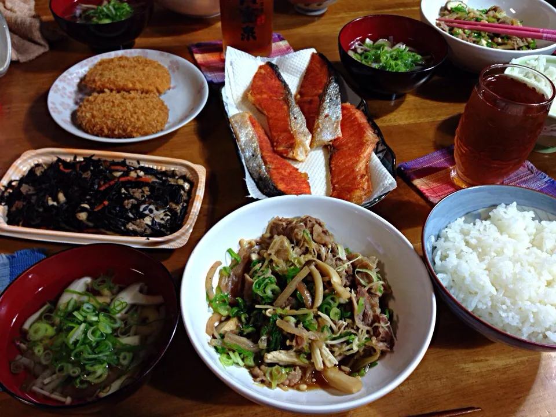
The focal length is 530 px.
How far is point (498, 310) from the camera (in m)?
0.383
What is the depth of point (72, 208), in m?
0.461
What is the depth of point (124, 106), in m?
0.540
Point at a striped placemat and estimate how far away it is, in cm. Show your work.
Location: (216, 57)
Edges: (196, 61), (289, 45)
Size in the image = sqrt((289 - 196)^2 + (61 - 45)^2) = 94 px
Physical size ≈ 11.4 cm
Distance = focal length * physical size / size in the image = 530 * 11.4 / 94 = 64.3 cm
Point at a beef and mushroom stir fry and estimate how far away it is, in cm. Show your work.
Location: (299, 308)
Edges: (207, 277), (393, 341)
Size in the image = sqrt((393 - 207)^2 + (341 - 277)^2) = 197 px
Physical size ≈ 14.3 cm
Distance = focal length * physical size / size in the image = 530 * 14.3 / 197 = 38.5 cm
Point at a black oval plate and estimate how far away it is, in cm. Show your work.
Location: (362, 106)
Edges: (222, 87), (394, 153)
Size in the image = sqrt((394 - 222)^2 + (153 - 87)^2) = 184 px
Physical size ≈ 18.3 cm
Distance = focal length * physical size / size in the image = 530 * 18.3 / 184 = 52.7 cm
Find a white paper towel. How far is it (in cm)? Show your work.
Location: (293, 78)
Edges: (227, 48), (366, 201)
Size in the image = sqrt((366 - 227)^2 + (201 - 48)^2) = 207 px
Physical size ≈ 22.2 cm
Distance = focal length * physical size / size in the image = 530 * 22.2 / 207 = 56.8 cm
